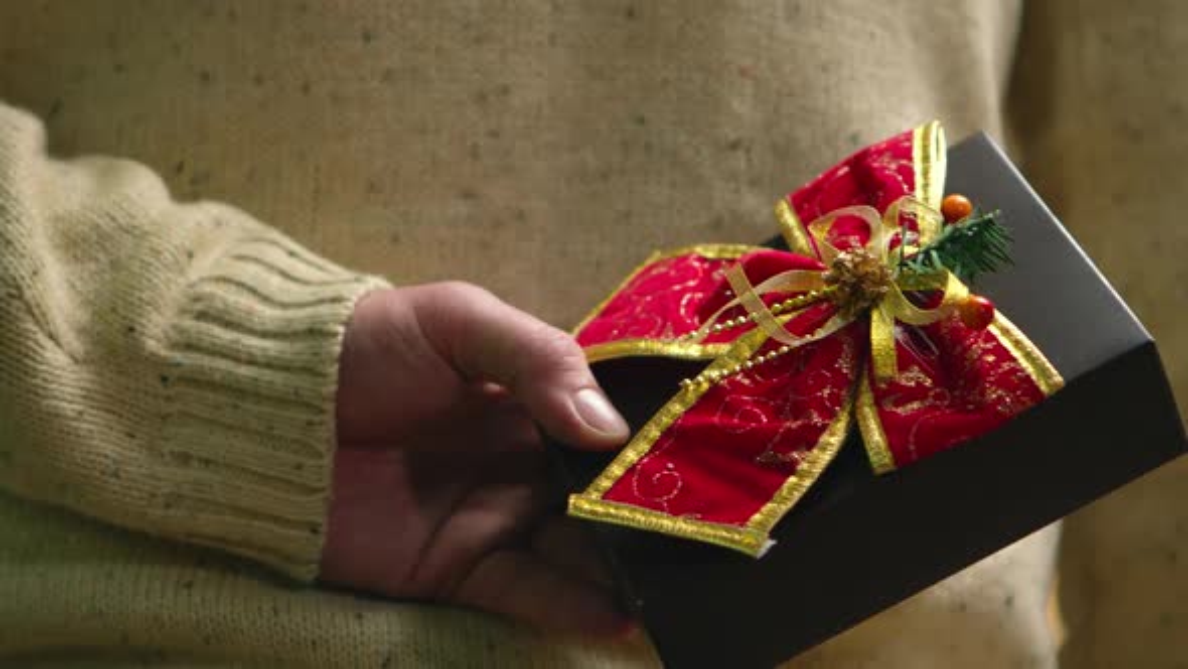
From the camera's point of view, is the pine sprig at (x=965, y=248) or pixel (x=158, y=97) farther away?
pixel (x=158, y=97)
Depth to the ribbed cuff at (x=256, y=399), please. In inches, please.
18.9
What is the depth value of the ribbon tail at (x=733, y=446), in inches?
17.0
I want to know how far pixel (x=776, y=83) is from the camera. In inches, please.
21.6
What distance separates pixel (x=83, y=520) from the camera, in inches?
19.6
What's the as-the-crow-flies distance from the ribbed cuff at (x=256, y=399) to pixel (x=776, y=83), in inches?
8.0
